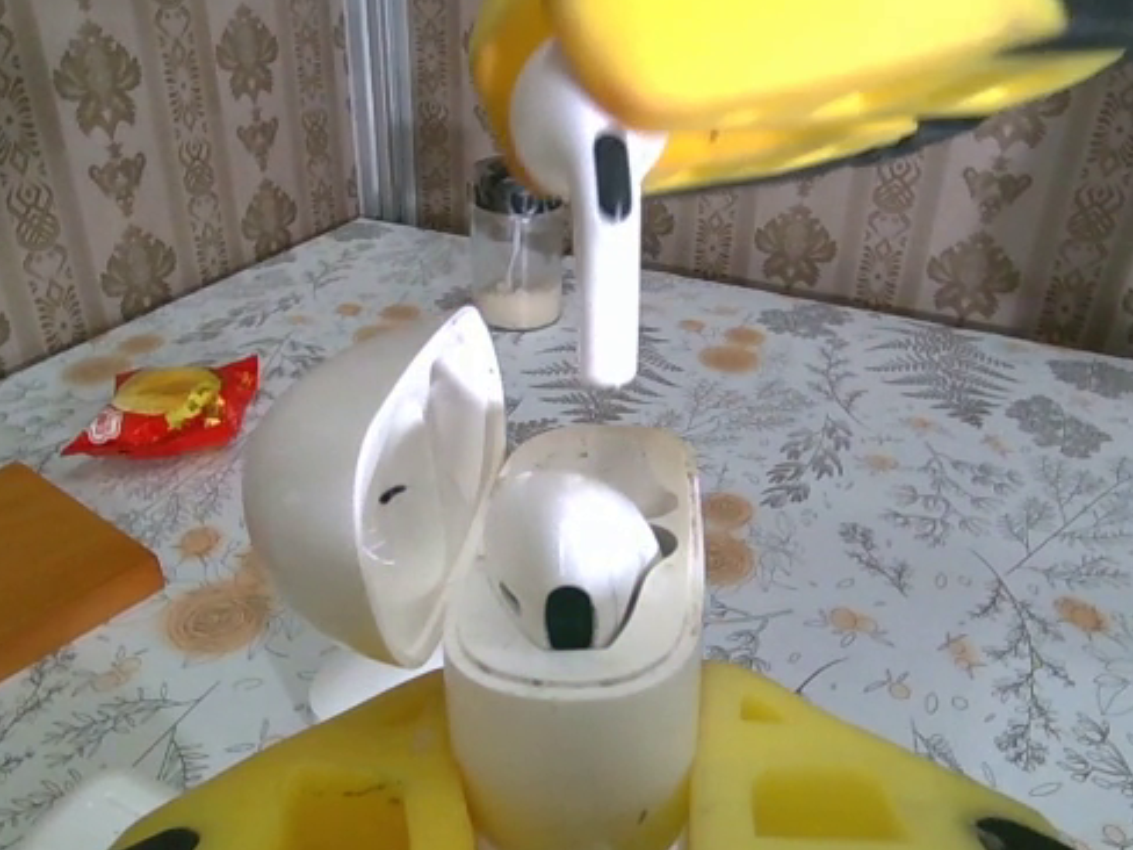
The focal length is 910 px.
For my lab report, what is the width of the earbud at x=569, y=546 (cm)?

1.4 cm

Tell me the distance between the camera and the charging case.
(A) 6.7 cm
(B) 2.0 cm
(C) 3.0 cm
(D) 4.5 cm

(A) 6.7 cm

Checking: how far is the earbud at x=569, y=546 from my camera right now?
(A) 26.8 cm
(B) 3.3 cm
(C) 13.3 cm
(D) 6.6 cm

(D) 6.6 cm

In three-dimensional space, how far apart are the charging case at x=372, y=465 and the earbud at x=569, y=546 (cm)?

1.6 cm

